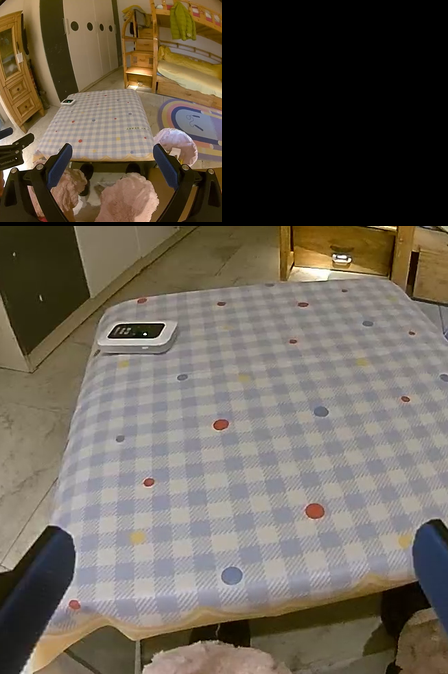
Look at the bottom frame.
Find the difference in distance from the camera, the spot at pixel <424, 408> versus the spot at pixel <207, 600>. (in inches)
4.3 inches

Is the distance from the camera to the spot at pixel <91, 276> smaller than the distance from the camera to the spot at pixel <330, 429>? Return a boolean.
false

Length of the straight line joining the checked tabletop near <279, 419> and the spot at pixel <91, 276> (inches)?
49.9 inches

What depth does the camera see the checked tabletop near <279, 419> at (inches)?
16.0 inches

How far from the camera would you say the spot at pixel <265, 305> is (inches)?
22.3 inches

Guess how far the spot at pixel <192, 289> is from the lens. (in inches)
61.1 inches

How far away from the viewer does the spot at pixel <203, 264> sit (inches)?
67.3 inches

